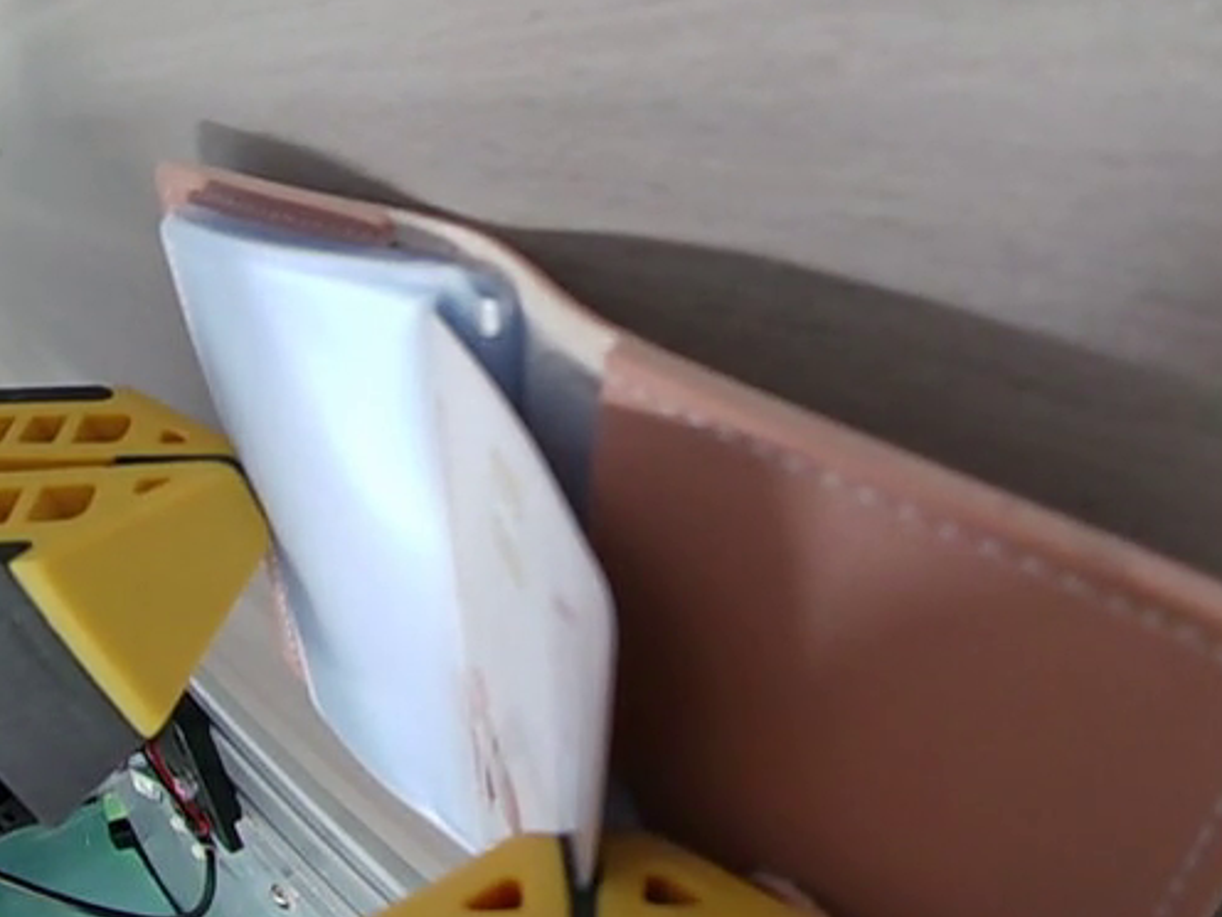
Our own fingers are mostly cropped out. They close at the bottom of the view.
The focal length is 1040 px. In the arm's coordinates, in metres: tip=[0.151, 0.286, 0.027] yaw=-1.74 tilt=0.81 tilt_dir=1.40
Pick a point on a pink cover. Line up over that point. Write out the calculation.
Pink cover: pixel (900, 666)
Going straight down, the gripper lands at: (759, 774)
Offset right in the image ~ 0.018 m
Offset up in the image ~ 0.036 m
Image right, in the arm's axes = (cos(yaw), sin(yaw)) = (cos(-1.74), sin(-1.74)) = (-0.168, -0.986)
Image up, in the arm's axes = (-sin(yaw), cos(yaw)) = (0.986, -0.168)
Move = offset right * image right + offset up * image up = 0.018 * (-0.168, -0.986) + 0.036 * (0.986, -0.168) = (0.032, -0.024) m
New position = tip + move = (0.151, 0.286) + (0.032, -0.024) = (0.183, 0.262) m
Distance to move = sqrt(0.032**2 + (-0.024)**2) = 0.040 m
Already lined up (within 0.02 m)? 0.040 >= 0.02, so no
